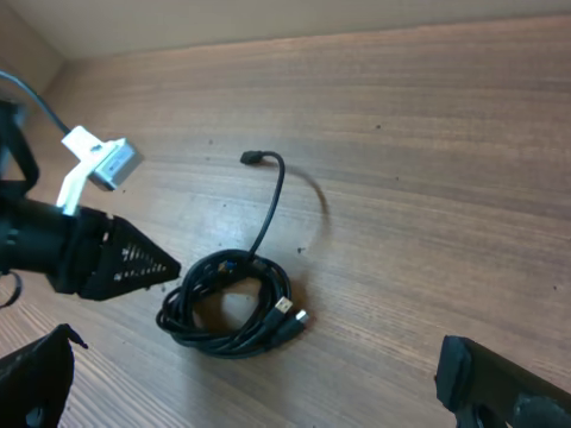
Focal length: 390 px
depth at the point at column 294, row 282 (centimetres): 38.6
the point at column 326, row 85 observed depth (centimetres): 50.1
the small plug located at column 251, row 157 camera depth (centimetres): 47.8
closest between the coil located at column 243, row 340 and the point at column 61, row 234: point at column 61, row 234
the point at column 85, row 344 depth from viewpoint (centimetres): 45.2
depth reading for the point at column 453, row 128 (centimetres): 39.7
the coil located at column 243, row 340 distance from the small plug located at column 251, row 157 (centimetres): 22.5
